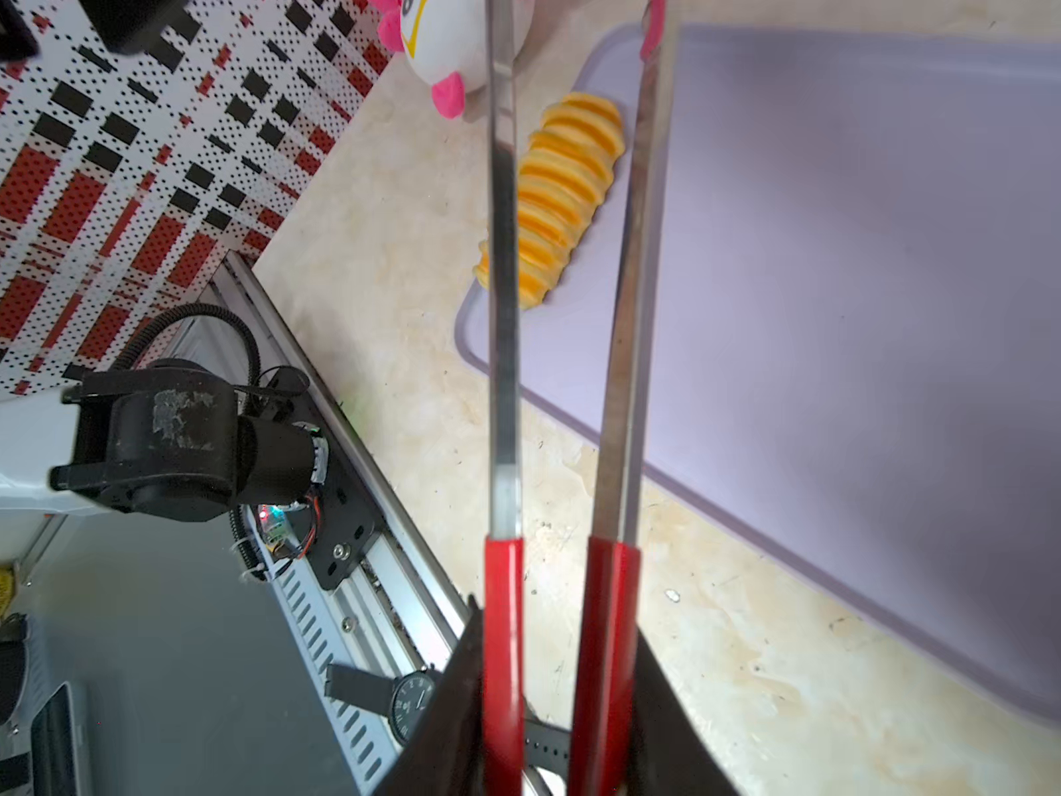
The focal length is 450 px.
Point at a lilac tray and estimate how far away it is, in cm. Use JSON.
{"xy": [915, 404], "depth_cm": 21.4}
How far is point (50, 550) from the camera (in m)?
0.554
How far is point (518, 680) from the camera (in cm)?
6.3
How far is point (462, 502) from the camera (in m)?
0.318
